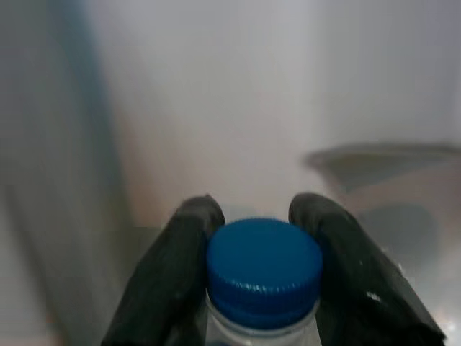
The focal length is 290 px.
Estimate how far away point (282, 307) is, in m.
0.06
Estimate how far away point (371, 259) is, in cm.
6.1
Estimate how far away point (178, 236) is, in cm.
6.9
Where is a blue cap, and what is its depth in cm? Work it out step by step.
Location: (264, 262)
Edges: (208, 273), (320, 273)
Size in pixels = 320 − 208 = 112 px
Physical size ≈ 2.5 cm
Depth = focal length × physical size / size in pixels = 290 × 2.5 / 112 = 6.5 cm
